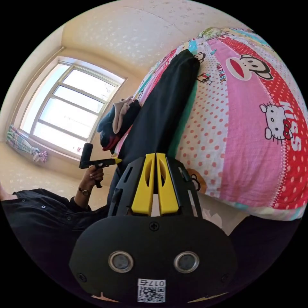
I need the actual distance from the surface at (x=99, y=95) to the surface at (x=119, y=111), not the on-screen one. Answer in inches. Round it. I'd say 54 inches.
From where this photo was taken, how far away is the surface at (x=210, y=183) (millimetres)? Depth: 120 millimetres.
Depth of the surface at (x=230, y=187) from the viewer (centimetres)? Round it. Maybe 9 centimetres.
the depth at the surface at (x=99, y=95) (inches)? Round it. Somewhere near 48 inches.
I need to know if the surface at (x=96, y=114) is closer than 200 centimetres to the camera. Yes
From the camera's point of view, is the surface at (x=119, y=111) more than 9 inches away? Yes
